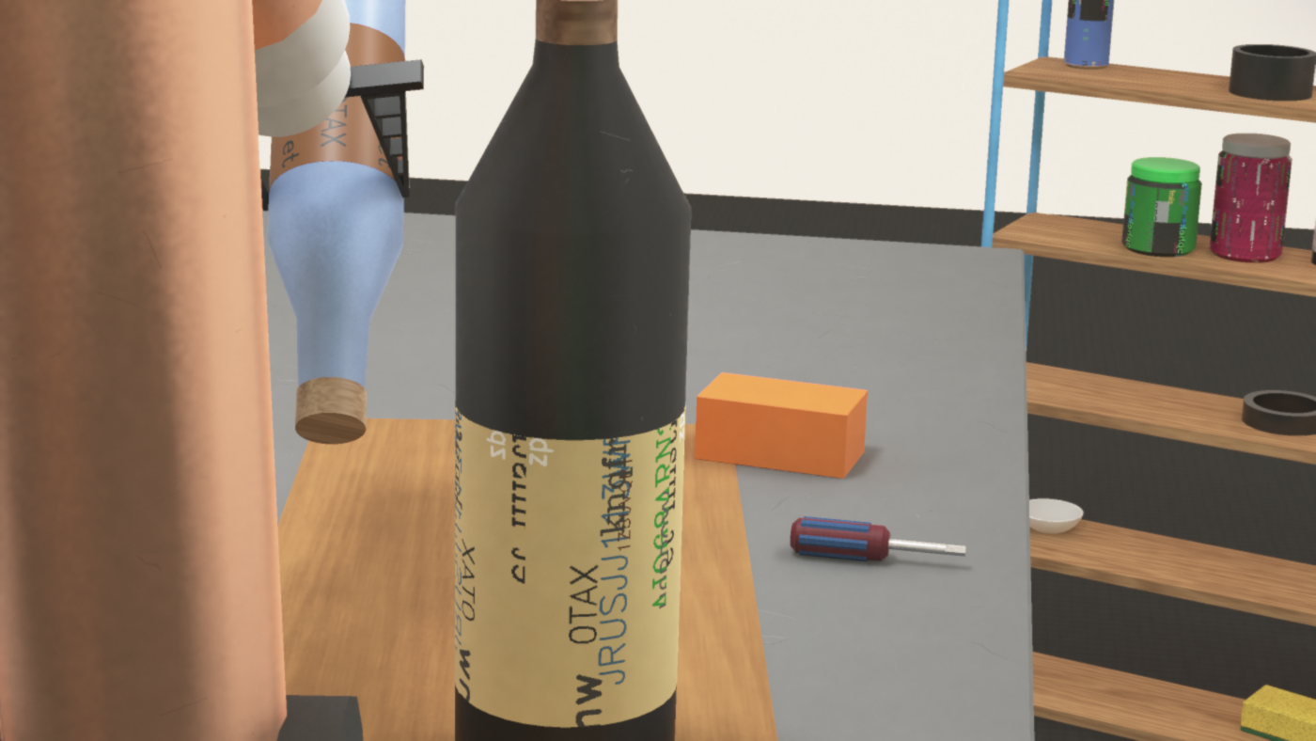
farther of the block @ x=781, y=425 and the bottle @ x=570, y=405: block
pixel x=591, y=667/pixel x=322, y=148 farther from lens: pixel x=322, y=148
the screwdriver @ x=855, y=541 z distance from camera (centimetres): 117.7
greater camera distance (pixel x=565, y=559, pixel x=303, y=184): pixel x=303, y=184
camera-to-pixel x=377, y=588 distance (centimetres): 113.5
the screwdriver @ x=855, y=541–the bottle @ x=570, y=405 distance (centimetres): 34.2
camera-to-pixel x=120, y=657 distance (centimetres): 59.2
distance pixel x=377, y=588 to the block @ x=781, y=425 (centimetres): 27.1
